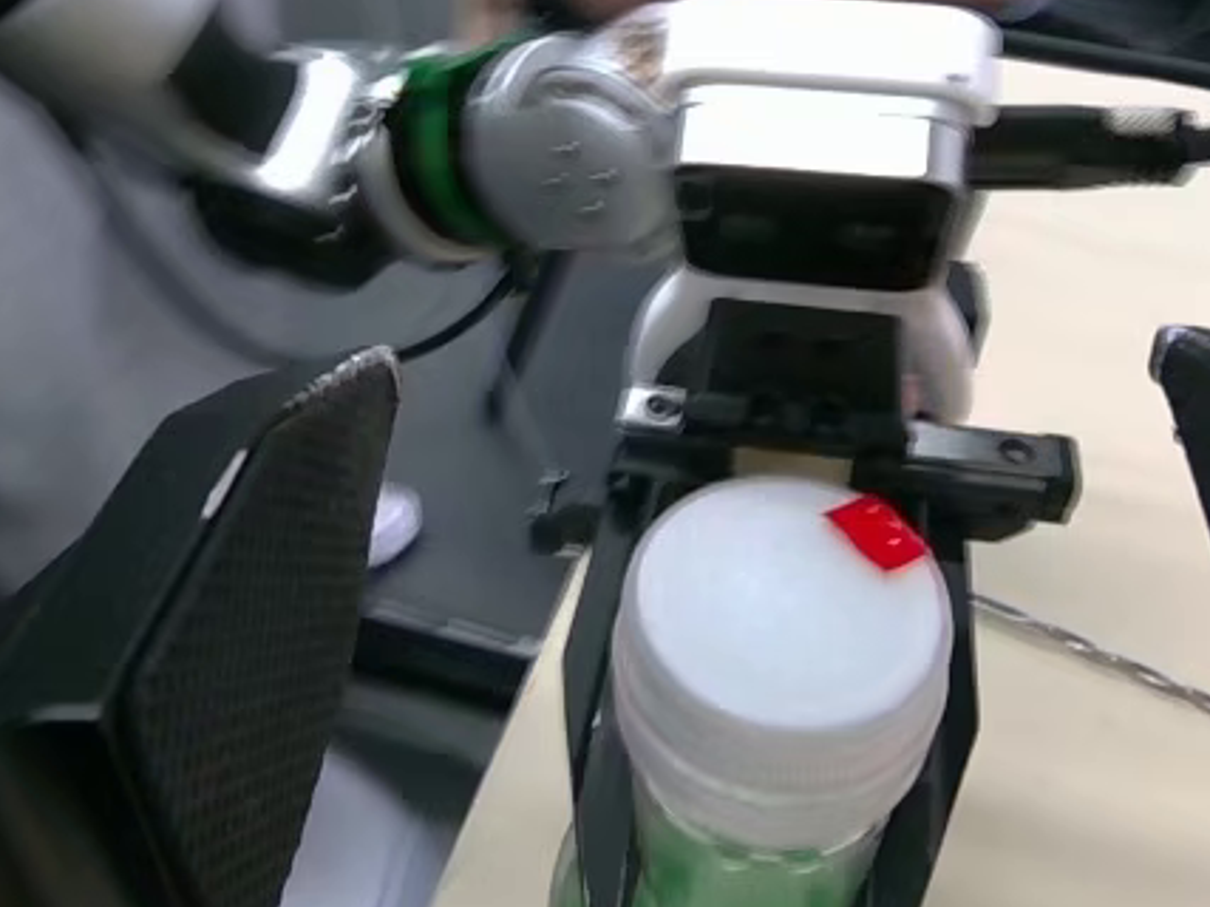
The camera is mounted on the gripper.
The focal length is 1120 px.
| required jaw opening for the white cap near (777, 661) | 3.8 centimeters. |
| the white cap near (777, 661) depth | 12.0 centimeters. |
